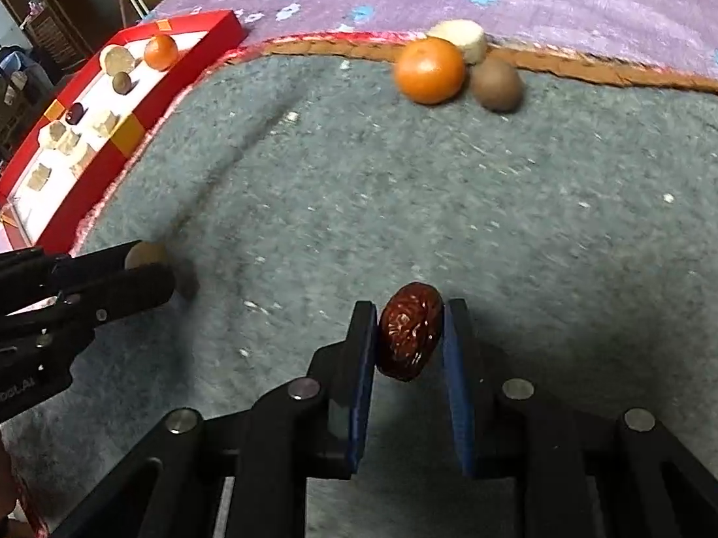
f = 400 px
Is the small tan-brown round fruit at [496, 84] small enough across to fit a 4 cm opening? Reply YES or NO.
YES.

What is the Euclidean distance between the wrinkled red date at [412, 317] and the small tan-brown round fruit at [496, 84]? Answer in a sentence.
The wrinkled red date at [412, 317] and the small tan-brown round fruit at [496, 84] are 10.9 cm apart.

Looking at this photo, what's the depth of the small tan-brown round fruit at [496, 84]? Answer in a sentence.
The depth of the small tan-brown round fruit at [496, 84] is 16.7 cm.

